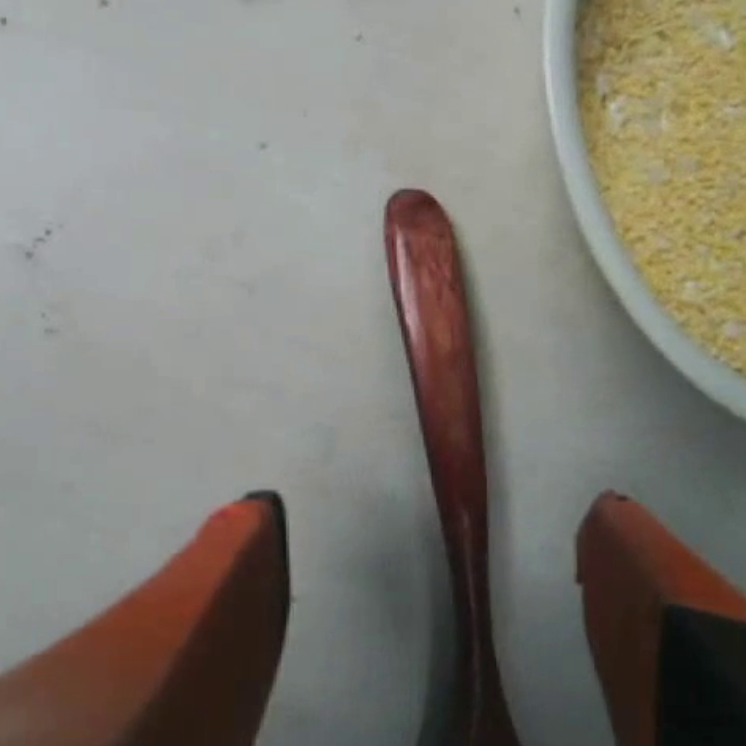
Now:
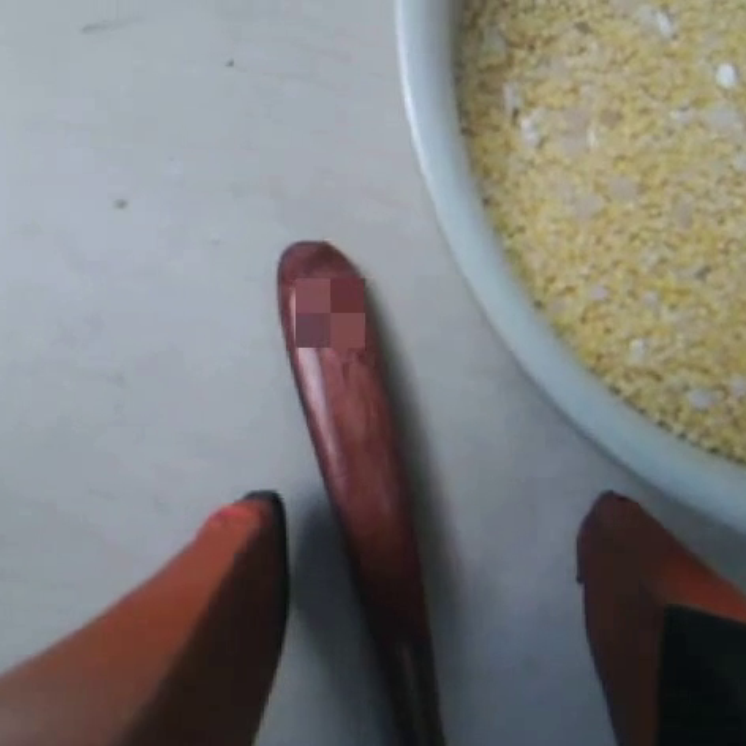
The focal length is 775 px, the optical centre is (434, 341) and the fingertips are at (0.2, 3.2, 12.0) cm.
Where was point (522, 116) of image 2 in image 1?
[609, 100]
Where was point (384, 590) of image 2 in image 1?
[454, 479]
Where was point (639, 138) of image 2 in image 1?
[700, 125]
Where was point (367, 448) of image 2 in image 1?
[451, 361]
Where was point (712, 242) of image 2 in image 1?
out of view
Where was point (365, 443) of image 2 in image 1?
[450, 357]
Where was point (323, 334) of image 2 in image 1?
[421, 267]
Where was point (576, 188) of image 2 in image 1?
[650, 160]
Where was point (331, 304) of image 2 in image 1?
[430, 241]
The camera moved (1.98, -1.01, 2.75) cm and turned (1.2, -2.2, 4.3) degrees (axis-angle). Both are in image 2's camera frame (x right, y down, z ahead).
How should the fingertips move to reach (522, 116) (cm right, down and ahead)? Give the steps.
In image 1: (609, 100)
Lens distortion: small
Without the rotation = (609, 100) rotated by (-1.2, 2.2, -4.3) degrees = (621, 102)
Disparity in x = 621 − 522 = 99 px
Pixels from centre = 621 − 434 = 187 px
Depth = (focal length × move right − pixels from centre × move ahead) / disparity = (775 × 1.98 − 187 × 2.75) / 99 = (1534.5 − 514.25) / 99 = 1020.25 / 99 = 10.3 cm
Right of the camera = (x − centre x) × depth / focal length = (522 − 434) × 10.3 / 775 = 1.2 cm
Down from the camera = (y − centre y) × depth / focal length = (116 − 341) × 10.3 / 775 = -3.0 cm
From the fingertips = (right, down, depth) − fingertips = (1.2, -3.0, 10.3) − (0.2, 3.2, 12.0) = (1.0, -6.2, -1.7) cm
Would closing now pinch that exact spot? no
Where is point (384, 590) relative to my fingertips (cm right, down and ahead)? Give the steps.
In image 1: (454, 479)
Lens distortion: small
Without the rotation = (454, 479) rotated by (-1.2, 2.2, -4.3) degrees = (495, 493)
Disparity in x = 495 − 384 = 111 px
Pixels from centre = 495 − 434 = 61 px
Depth = (focal length × move right − pixels from centre × move ahead) / disparity = (775 × 1.98 − 61 × 2.75) / 111 = (1534.5 − 167.75) / 111 = 1366.75 / 111 = 12.3 cm
Right of the camera = (x − centre x) × depth / focal length = (384 − 434) × 12.3 / 775 = -0.8 cm
Down from the camera = (y − centre y) × depth / focal length = (590 − 341) × 12.3 / 775 = 4.0 cm
From the fingertips = (right, down, depth) − fingertips = (-0.8, 4.0, 12.3) − (0.2, 3.2, 12.0) = (-1.0, 0.8, 0.3) cm
Would closing now pinch that exact spot? yes
